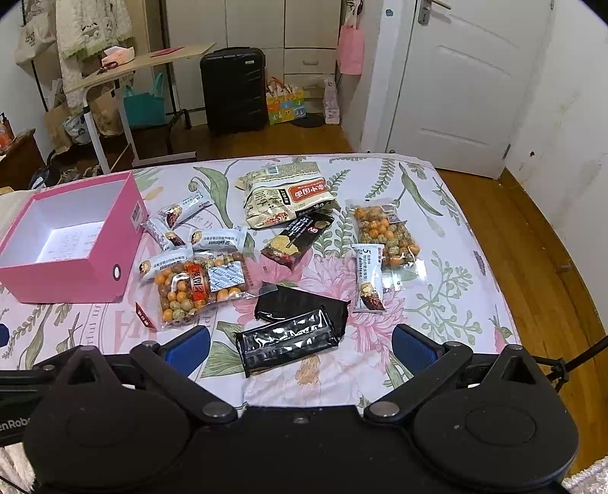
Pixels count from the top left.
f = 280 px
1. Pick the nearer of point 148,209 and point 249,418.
point 249,418
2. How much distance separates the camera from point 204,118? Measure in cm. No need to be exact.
165
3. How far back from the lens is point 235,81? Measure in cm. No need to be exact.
133
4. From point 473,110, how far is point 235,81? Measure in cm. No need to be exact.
133
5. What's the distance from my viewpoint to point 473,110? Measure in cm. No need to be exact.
115
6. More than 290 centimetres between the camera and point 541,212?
No.
